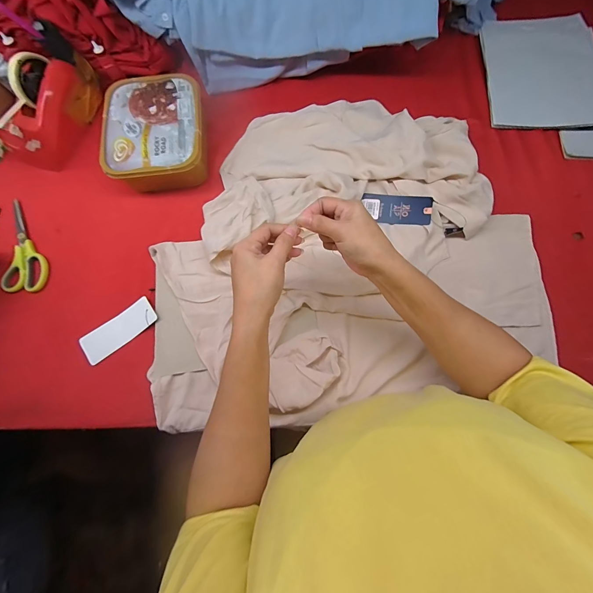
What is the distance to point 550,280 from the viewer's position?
0.454 m

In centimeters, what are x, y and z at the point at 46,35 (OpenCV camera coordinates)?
(-44.5, -47.0, 52.6)

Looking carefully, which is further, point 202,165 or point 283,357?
point 202,165

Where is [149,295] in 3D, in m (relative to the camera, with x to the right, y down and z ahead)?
(-0.237, -0.005, 0.502)

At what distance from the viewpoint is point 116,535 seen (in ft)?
4.097

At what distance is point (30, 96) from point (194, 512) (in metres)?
0.696

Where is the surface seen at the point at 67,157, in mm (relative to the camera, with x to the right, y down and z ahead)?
(-438, -271, 582)

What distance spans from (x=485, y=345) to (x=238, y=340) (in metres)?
0.268

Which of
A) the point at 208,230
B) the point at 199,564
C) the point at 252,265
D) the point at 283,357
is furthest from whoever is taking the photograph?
the point at 208,230

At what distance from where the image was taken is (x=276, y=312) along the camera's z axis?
1.545 ft

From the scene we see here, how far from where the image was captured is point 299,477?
0.265m

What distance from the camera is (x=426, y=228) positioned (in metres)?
0.464

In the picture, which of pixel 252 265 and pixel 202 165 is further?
pixel 202 165

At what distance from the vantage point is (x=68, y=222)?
555 mm

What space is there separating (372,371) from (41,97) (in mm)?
740

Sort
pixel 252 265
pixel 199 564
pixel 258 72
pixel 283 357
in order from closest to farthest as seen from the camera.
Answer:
pixel 199 564, pixel 252 265, pixel 283 357, pixel 258 72

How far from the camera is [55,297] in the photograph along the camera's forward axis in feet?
1.718

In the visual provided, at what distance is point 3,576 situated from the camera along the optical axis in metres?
0.974

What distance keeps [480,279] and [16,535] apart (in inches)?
57.58

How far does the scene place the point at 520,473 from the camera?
0.636 feet

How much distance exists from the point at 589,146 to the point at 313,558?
2.550 feet

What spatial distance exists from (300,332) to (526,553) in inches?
13.35

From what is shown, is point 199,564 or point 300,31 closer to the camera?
point 199,564
